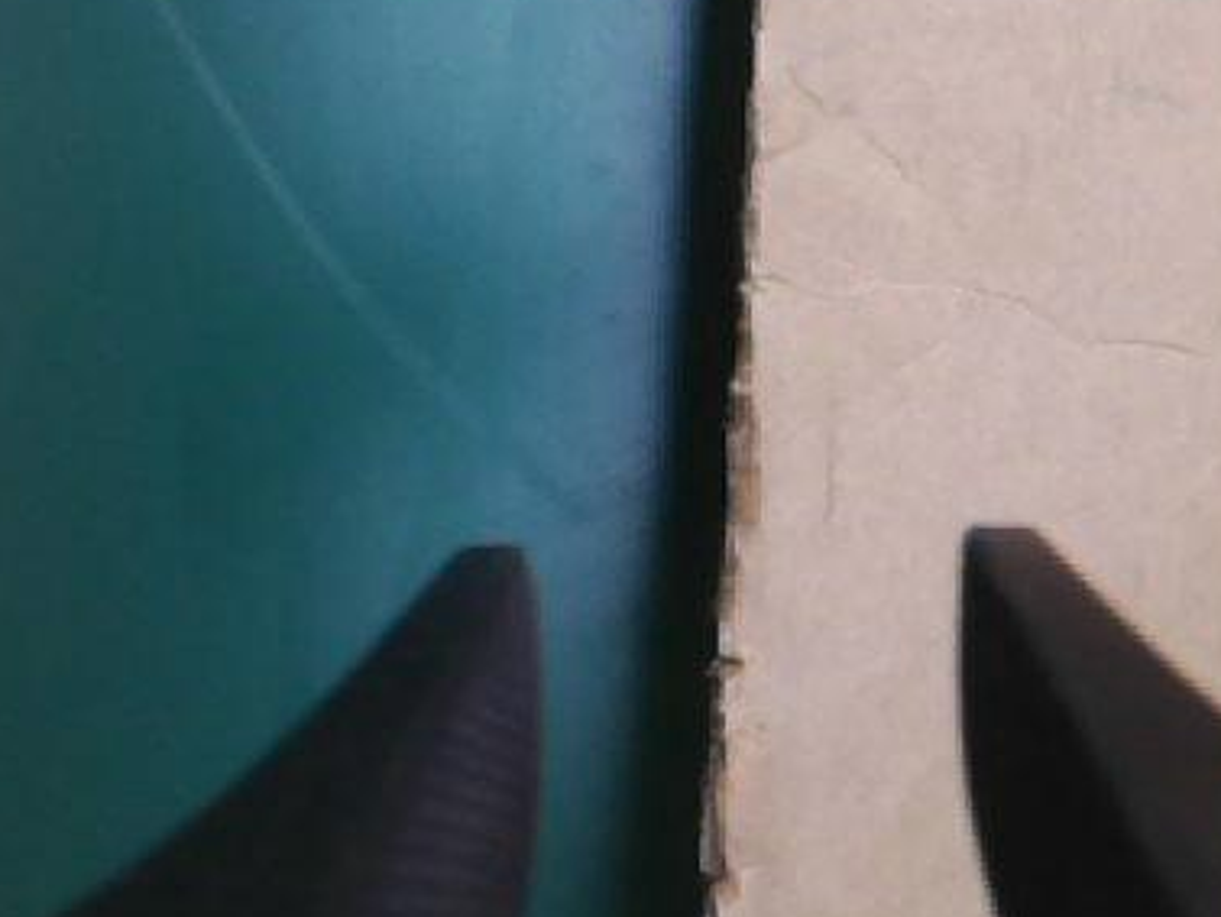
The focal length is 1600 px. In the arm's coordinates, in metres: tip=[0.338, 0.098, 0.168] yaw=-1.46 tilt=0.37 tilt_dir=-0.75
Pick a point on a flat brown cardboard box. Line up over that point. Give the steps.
Flat brown cardboard box: pixel (1102, 186)
Where the gripper would land: (546, 403)
Error right in the picture ≈ 0.080 m
Error up in the picture ≈ 0.024 m
Picture right, in the arm's axes = (cos(yaw), sin(yaw)) = (cos(-1.46), sin(-1.46)) = (0.111, -0.994)
Picture up, in the arm's axes = (-sin(yaw), cos(yaw)) = (0.994, 0.111)
Move = error right × picture right + error up × picture up = 0.080 × (0.111, -0.994) + 0.024 × (0.994, 0.111) = (0.033, -0.077) m
New position = tip + move = (0.338, 0.098) + (0.033, -0.077) = (0.371, 0.021) m
Length of the move = √(0.033² + (-0.077)²) = 0.084 m
Lined up to begin with (within 0.02 m)? 0.084 ≥ 0.02, so no
